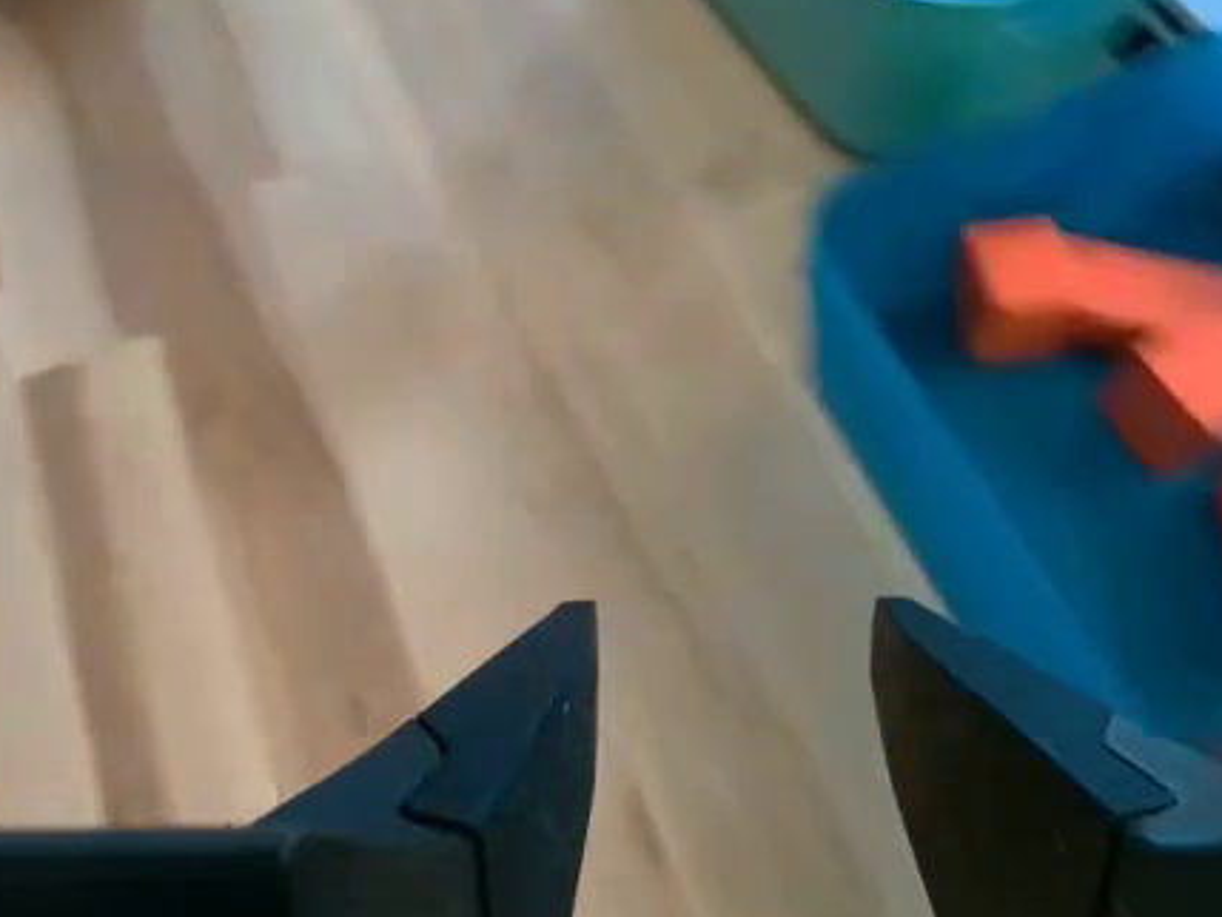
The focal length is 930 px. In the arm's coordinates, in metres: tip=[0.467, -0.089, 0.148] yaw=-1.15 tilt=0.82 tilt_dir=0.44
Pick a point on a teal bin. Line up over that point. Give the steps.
Teal bin: pixel (915, 49)
Going straight down, the gripper lands at: (710, 804)
Error right in the picture ≈ 0.062 m
Error up in the picture ≈ 0.201 m
Picture right, in the arm's axes = (cos(yaw), sin(yaw)) = (cos(-1.15), sin(-1.15)) = (0.408, -0.913)
Picture up, in the arm's axes = (-sin(yaw), cos(yaw)) = (0.913, 0.408)
Move = error right × picture right + error up × picture up = 0.062 × (0.408, -0.913) + 0.201 × (0.913, 0.408) = (0.209, 0.025) m
New position = tip + move = (0.467, -0.089) + (0.209, 0.025) = (0.676, -0.064) m
Length of the move = √(0.209² + 0.025²) = 0.210 m
Lined up before moving (within 0.02 m)? 0.210 ≥ 0.02, so no
